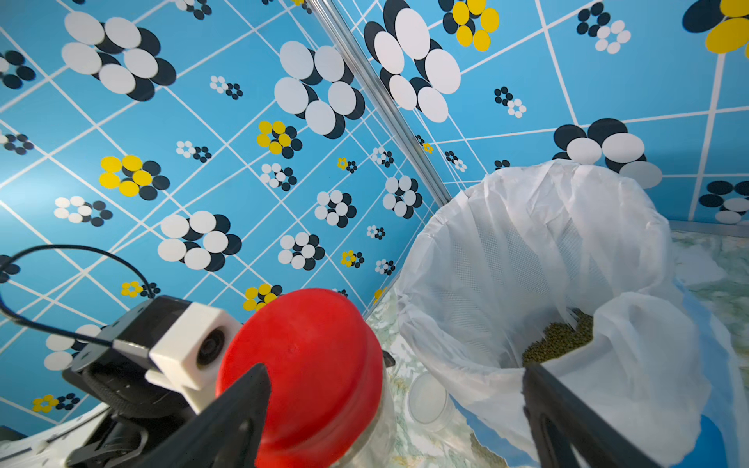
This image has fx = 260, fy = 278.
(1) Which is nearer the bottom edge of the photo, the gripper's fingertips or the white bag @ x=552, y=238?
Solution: The gripper's fingertips
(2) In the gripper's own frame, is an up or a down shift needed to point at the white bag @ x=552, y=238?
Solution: Down
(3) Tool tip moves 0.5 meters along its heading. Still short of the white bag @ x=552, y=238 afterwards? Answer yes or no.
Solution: No
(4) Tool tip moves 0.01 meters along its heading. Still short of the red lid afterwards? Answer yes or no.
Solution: Yes
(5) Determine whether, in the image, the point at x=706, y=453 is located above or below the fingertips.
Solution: Below
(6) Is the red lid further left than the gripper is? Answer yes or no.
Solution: Yes
